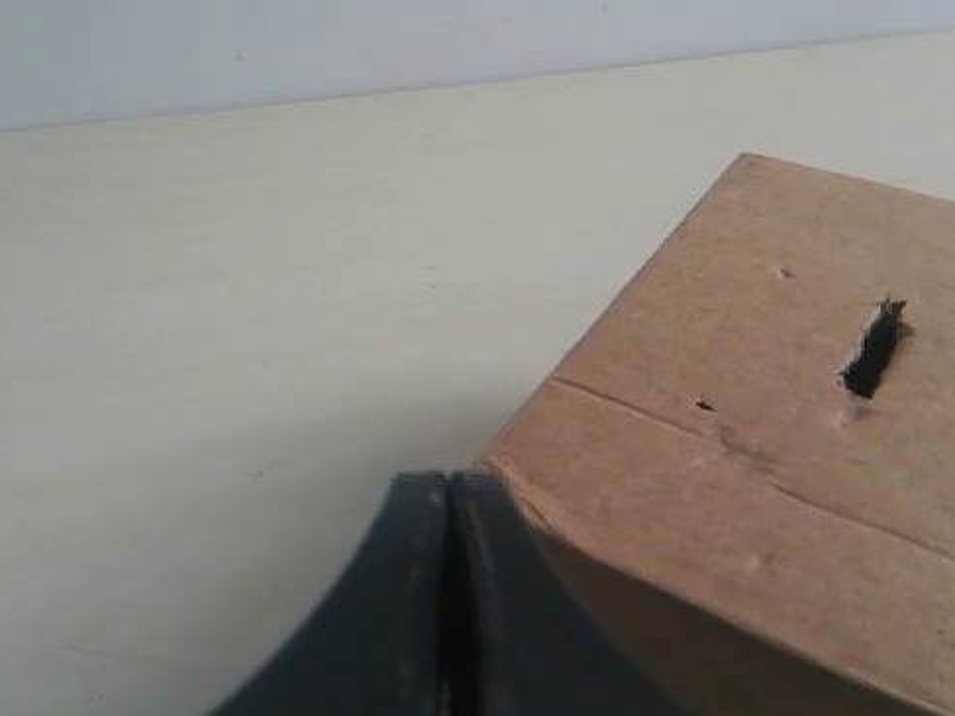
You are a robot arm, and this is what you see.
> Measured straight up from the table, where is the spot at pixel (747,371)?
0.115 metres.
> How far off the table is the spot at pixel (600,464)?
0.117 metres.
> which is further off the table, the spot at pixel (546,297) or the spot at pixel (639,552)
The spot at pixel (639,552).
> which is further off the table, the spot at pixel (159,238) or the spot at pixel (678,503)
The spot at pixel (678,503).
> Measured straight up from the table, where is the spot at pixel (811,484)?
0.116 metres.
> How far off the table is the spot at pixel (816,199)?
0.111 metres.
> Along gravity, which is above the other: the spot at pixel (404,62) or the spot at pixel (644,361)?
The spot at pixel (644,361).
